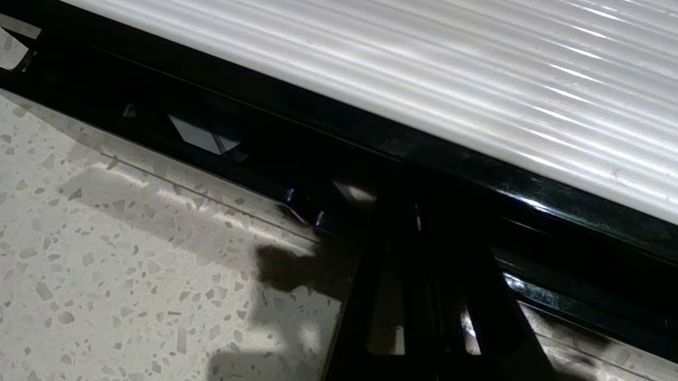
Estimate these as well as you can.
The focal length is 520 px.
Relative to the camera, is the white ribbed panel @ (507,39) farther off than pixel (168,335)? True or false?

false

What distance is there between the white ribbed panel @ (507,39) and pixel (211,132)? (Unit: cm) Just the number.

7.2

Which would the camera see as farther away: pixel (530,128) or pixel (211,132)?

pixel (211,132)

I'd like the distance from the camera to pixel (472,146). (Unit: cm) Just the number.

9.9

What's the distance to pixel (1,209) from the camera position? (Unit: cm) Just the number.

18.3

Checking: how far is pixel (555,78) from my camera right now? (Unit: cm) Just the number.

10.2

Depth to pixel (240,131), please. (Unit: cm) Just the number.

12.2

